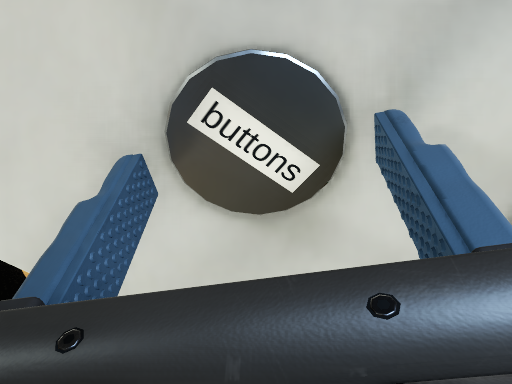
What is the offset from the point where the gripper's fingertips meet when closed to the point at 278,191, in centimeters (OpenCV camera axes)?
(0.9, 1.4, 2.3)

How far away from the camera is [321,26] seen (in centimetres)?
13.8

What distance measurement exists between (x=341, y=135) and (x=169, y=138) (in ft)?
0.229

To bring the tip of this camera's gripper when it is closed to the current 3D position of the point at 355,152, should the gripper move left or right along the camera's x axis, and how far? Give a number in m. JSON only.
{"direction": "right", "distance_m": 0.041}

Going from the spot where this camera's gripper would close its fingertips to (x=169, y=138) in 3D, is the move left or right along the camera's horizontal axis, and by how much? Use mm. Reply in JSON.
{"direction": "left", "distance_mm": 36}

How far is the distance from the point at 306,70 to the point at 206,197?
71 mm

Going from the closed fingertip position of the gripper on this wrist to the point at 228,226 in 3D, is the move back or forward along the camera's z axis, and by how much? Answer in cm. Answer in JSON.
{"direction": "forward", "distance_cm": 3.9}

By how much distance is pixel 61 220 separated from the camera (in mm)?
191

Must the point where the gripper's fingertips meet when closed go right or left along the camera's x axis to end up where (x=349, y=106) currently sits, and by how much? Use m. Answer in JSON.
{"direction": "right", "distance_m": 0.036}

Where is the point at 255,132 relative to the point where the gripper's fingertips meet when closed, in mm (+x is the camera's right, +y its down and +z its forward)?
(-1, -10, 6)

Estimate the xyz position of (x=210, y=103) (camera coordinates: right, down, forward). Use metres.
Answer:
(-0.018, -0.034, 0.152)

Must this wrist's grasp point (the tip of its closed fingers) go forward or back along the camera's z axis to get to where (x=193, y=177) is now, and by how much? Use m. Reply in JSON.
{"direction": "forward", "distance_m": 0.019}

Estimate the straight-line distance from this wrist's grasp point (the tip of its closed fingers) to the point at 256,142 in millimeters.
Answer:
11

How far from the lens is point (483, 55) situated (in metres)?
0.143

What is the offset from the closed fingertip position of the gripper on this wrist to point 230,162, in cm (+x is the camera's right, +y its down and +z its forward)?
(-1.2, 0.1, 1.5)

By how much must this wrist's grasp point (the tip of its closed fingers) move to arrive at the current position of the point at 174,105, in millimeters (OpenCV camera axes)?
(-33, -20, 1)

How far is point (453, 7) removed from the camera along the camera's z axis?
134 millimetres

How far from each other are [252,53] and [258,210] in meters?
0.071

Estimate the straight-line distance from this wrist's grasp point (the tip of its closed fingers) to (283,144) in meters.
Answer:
0.015

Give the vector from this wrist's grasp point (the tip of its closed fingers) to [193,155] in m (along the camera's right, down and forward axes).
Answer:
(-0.027, -0.001, 0.013)
